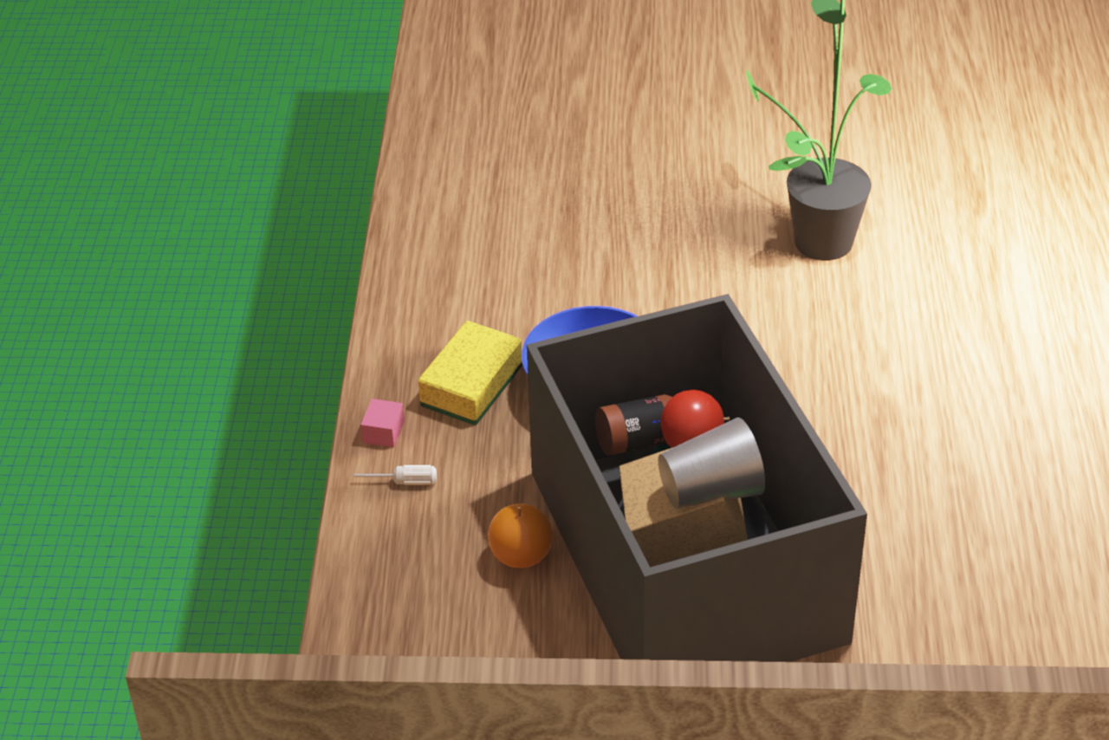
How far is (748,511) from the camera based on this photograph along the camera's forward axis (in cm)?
194.9

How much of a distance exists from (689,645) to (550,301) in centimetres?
53.9

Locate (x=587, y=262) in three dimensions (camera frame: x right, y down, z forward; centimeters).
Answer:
(3.6, -11.6, 226.3)

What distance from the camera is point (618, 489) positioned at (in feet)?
6.60

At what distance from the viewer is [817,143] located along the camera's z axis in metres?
2.17

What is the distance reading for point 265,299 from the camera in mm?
3166

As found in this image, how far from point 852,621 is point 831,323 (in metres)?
0.43

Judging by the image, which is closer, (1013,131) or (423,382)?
(423,382)

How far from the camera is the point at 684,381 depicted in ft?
6.60

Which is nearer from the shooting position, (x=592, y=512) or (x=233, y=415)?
(x=592, y=512)

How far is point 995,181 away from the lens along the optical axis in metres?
2.35

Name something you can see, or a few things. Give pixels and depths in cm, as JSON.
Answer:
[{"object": "screwdriver", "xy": [409, 475], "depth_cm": 201.2}, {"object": "bottle", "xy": [631, 425], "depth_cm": 193.5}]

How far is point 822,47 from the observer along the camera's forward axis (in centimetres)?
255.0

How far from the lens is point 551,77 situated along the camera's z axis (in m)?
2.52

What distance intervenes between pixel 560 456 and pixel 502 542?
0.318 feet

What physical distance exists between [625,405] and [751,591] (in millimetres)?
255

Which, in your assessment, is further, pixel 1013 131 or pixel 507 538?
pixel 1013 131

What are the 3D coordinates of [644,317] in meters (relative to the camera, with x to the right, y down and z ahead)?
(0.083, -0.049, 1.941)
